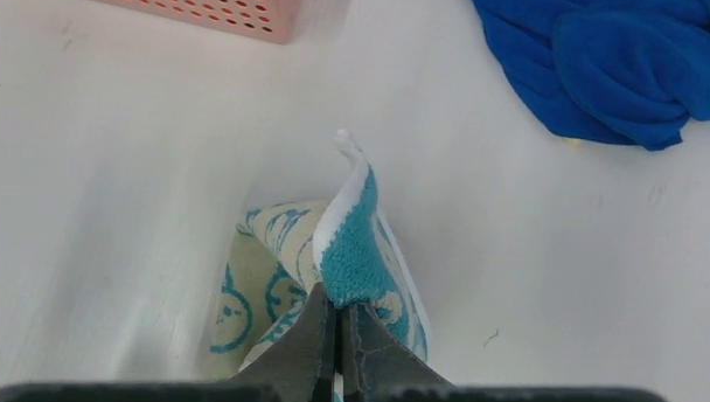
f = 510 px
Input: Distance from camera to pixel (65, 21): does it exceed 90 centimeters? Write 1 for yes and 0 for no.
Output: 0
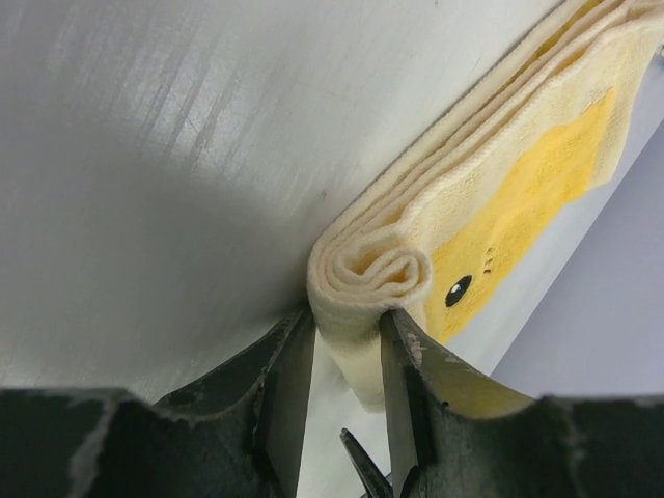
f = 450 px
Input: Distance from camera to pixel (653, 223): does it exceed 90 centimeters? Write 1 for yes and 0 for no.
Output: 0
